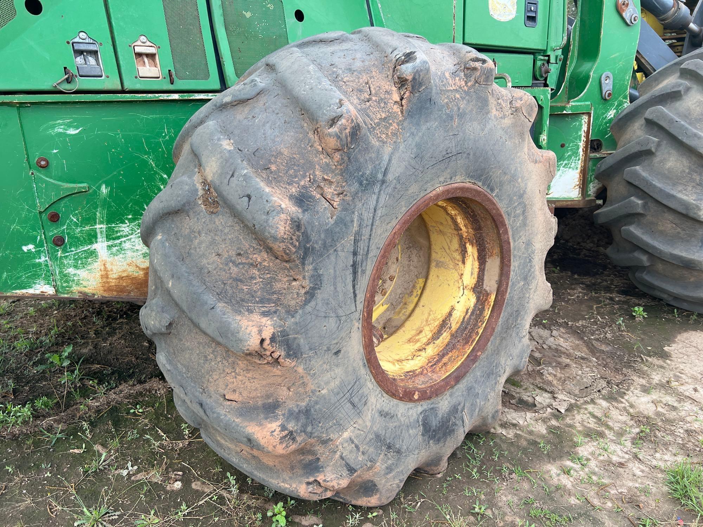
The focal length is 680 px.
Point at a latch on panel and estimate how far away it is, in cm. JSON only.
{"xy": [86, 56], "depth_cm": 207.7}
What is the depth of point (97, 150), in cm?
216.8
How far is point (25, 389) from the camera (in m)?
2.733
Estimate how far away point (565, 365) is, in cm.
292.4
